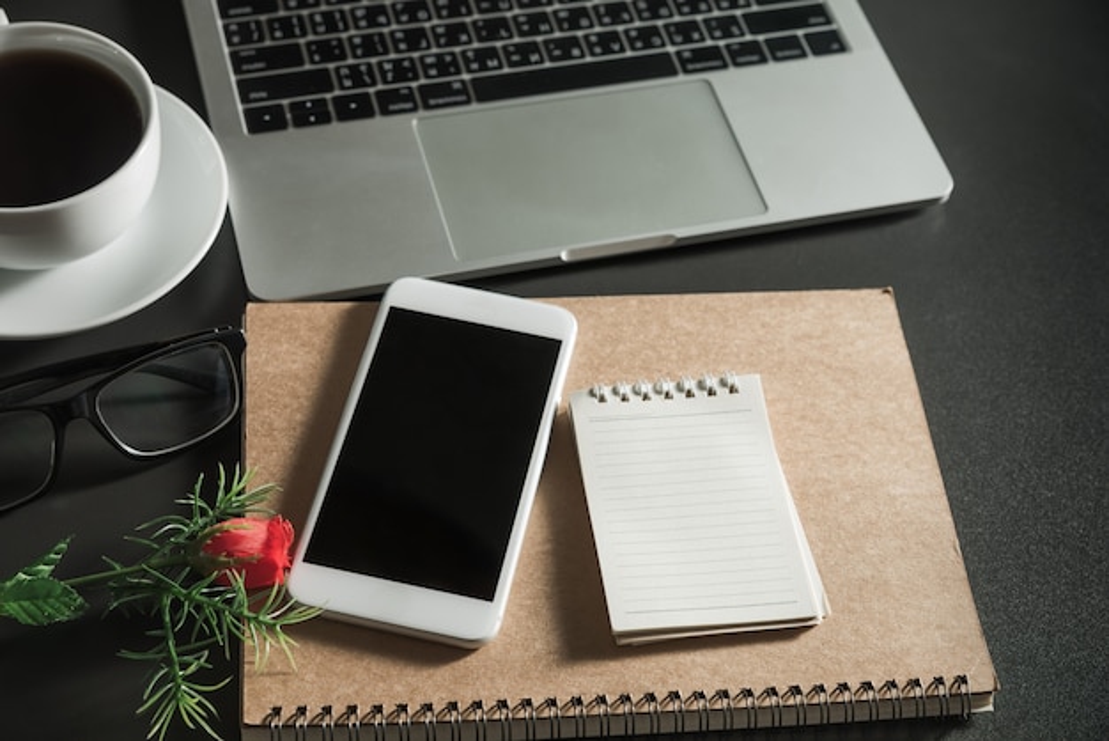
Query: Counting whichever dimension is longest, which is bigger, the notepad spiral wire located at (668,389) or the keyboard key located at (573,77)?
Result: The keyboard key.
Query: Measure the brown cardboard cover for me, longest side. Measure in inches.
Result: 9.7 inches.
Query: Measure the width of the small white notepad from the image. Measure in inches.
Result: 2.9 inches.
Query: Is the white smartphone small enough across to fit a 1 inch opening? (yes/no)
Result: No.
